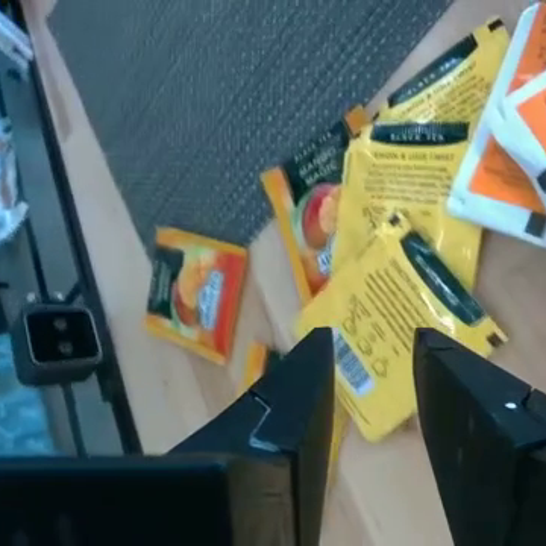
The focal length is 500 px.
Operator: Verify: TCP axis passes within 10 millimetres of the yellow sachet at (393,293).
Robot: No.
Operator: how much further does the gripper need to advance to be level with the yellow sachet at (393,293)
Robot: ~0.087 metres.
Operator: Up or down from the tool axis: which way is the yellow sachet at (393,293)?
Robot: Down.
